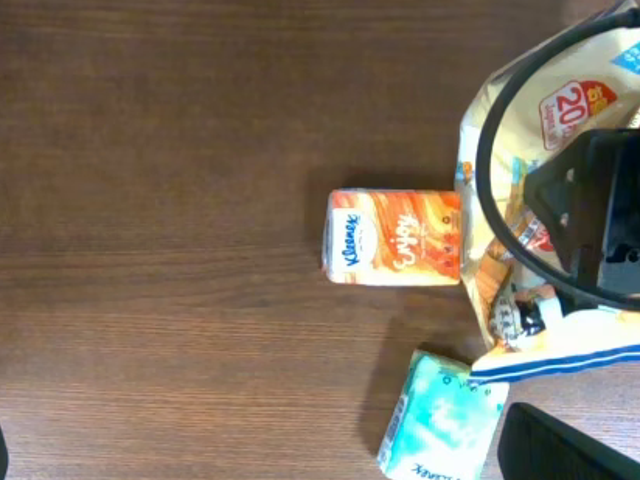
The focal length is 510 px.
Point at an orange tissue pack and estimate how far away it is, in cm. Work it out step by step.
Pixel: (390, 229)
Endpoints: (325, 237), (460, 237)
Size in pixels = 460 - 325 = 135 px
True size: about 7.7 cm
Distance = focal length * true size / size in pixels = 510 * 7.7 / 135 = 29.1 cm
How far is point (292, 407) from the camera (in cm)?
31.5
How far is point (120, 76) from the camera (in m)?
0.319
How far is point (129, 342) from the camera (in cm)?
31.7
